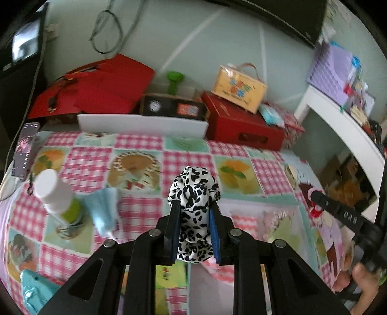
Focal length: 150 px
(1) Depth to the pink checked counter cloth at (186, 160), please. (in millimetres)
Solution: 348 mm
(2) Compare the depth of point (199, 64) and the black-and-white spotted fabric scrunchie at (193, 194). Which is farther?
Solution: point (199, 64)
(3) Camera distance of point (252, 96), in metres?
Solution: 0.516 m
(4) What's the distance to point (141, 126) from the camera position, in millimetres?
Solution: 400 mm
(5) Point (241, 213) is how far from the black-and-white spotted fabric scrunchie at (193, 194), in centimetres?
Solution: 21.1 cm
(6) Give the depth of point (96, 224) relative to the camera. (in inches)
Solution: 6.9 in
